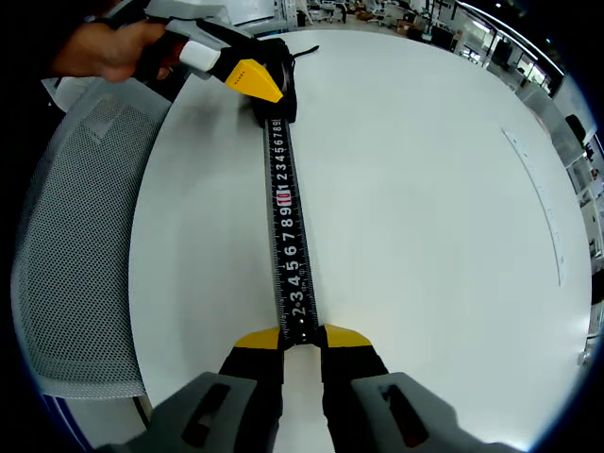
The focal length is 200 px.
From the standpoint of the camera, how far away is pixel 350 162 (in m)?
0.16

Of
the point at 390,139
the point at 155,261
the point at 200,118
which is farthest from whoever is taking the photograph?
the point at 200,118

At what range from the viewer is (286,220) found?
13.3cm

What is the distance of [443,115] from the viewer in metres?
0.19

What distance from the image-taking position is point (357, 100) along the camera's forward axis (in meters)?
0.19

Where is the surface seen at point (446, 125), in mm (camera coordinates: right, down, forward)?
(181, -138, 181)

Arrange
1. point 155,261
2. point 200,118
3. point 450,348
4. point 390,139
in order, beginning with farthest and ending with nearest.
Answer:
point 200,118 → point 390,139 → point 155,261 → point 450,348

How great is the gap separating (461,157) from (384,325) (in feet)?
0.66

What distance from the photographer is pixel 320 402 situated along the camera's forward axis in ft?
0.35

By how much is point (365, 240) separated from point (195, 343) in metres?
0.16

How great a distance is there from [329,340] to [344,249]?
0.07 metres

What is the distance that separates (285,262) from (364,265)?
0.185 ft

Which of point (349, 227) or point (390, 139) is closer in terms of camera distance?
point (349, 227)

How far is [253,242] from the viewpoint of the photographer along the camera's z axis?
0.482ft

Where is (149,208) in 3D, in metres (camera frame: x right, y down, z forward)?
(-0.168, -0.027, 0.165)

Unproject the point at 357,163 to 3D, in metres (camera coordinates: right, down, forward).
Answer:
(0.045, -0.061, 0.164)

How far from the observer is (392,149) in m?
0.17

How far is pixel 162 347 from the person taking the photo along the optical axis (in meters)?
0.12

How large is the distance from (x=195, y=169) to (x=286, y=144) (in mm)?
99

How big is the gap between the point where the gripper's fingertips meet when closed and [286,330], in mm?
23

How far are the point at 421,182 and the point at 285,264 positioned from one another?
5.46 inches

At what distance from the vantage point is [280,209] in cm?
13.5

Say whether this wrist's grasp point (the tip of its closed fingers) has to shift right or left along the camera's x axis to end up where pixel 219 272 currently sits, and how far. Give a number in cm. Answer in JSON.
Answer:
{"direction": "left", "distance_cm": 7.0}

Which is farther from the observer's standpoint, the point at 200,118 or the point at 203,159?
the point at 200,118

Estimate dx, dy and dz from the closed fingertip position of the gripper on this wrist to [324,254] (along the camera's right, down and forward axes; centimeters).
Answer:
(0.9, -4.7, 1.6)

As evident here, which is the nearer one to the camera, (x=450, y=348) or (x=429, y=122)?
(x=450, y=348)

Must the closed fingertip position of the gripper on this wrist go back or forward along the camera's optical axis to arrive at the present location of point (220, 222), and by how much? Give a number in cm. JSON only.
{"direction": "forward", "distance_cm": 2.8}
